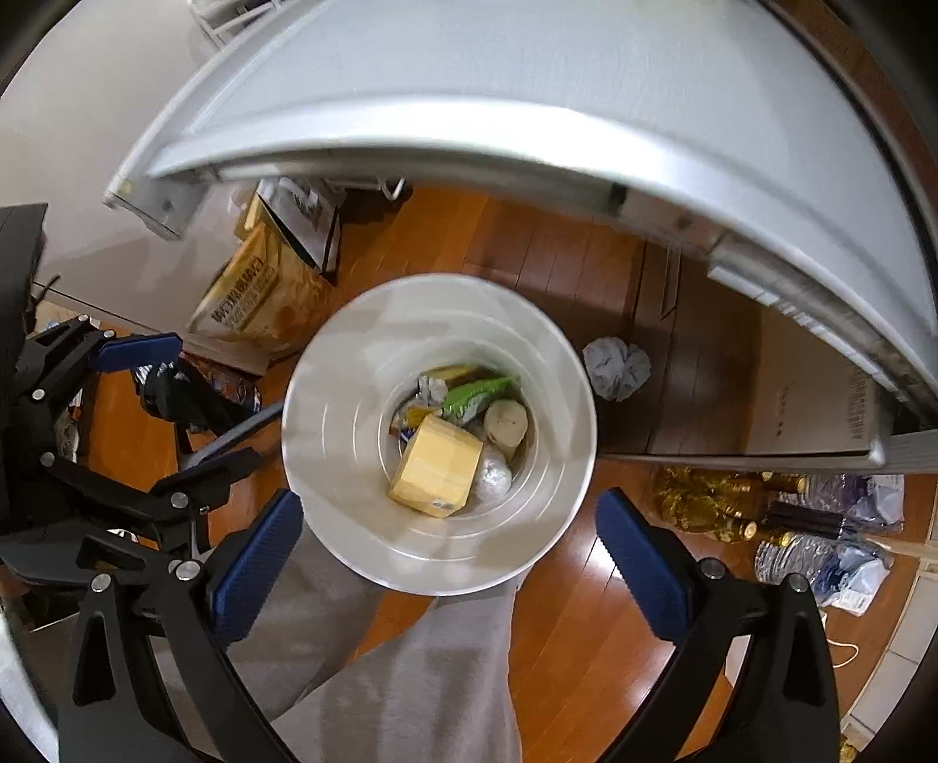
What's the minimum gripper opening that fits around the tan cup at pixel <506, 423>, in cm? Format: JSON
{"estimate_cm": 5.7}
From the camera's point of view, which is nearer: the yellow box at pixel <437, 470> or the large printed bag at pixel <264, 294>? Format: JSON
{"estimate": "yellow box"}
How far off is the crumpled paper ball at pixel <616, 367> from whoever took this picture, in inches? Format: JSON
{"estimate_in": 27.8}
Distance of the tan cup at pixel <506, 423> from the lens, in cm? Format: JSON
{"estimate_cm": 43.6}
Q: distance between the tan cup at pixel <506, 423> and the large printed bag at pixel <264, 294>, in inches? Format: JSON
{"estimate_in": 22.6}
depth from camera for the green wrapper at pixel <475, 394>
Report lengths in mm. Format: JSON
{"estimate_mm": 432}
